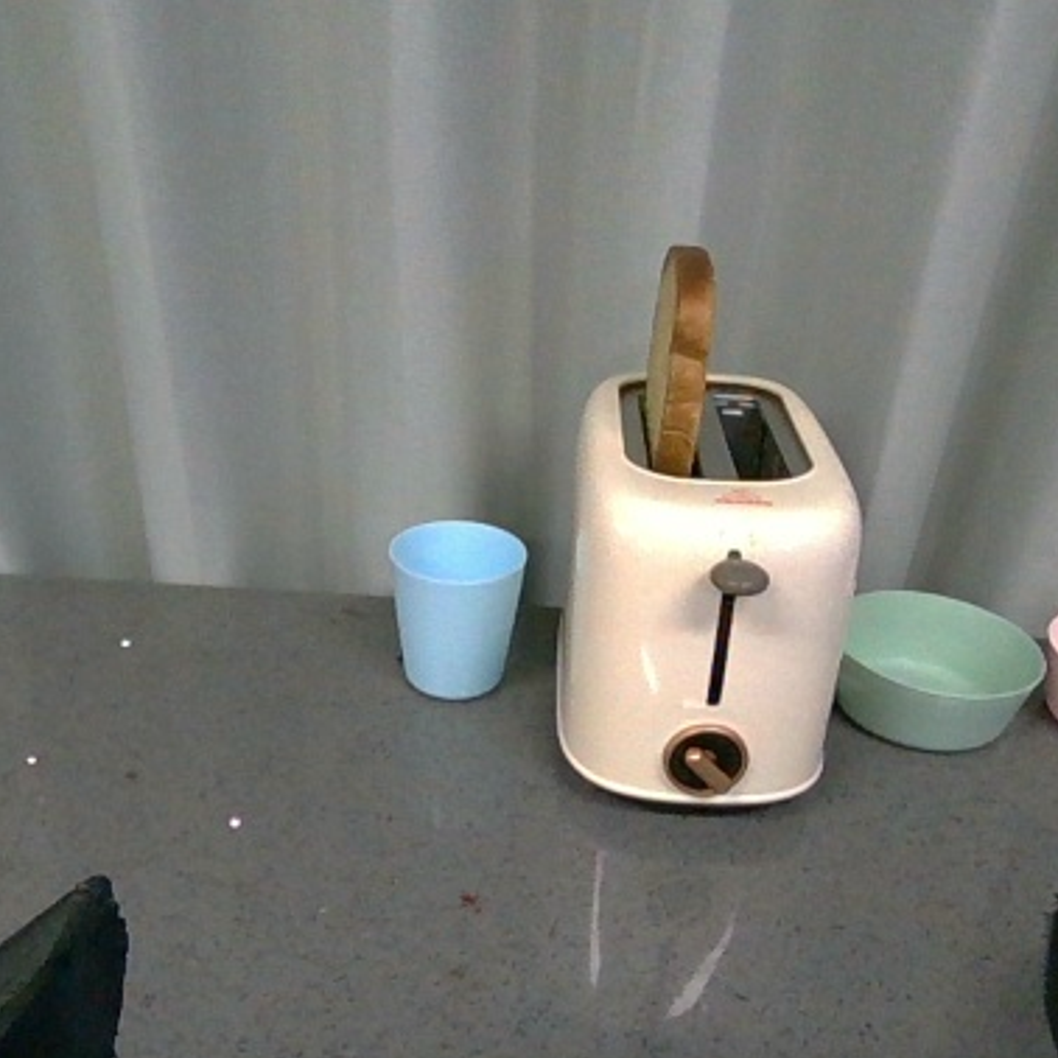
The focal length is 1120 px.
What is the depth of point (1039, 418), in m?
0.656
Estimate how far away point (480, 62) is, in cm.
58.5
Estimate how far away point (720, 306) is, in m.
0.657
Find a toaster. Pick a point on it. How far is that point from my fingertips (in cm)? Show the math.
Where the fingertips would meet: pixel (578, 920), depth: about 10.2 cm
Toaster: pixel (709, 577), depth: about 48.0 cm
Forward = object depth - fingertip depth = 48.0 - 10.2 = 37.8 cm
Right of the fingertips: about 8.9 cm
Down from the fingertips: about -6.7 cm
Distance = sqrt(forward^2 + right^2 + down^2) = sqrt(37.8^2 + 8.9^2 + (-6.7)^2) = 39.4 cm
